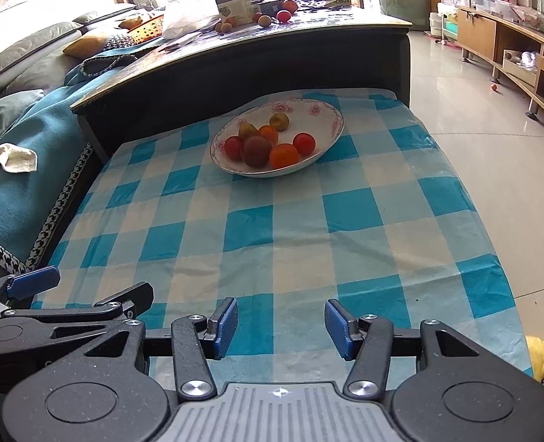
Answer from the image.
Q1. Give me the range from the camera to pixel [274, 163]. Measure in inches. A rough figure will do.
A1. Close to 13 in.

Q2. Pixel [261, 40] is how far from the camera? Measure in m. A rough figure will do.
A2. It's about 0.37 m away.

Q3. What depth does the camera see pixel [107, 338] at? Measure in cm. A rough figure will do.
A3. Close to 7 cm.

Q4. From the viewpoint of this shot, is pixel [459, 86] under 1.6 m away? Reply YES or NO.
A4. YES

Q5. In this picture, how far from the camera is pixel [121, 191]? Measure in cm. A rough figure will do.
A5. Around 43 cm.

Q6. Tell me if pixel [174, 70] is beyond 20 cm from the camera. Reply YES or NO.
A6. YES

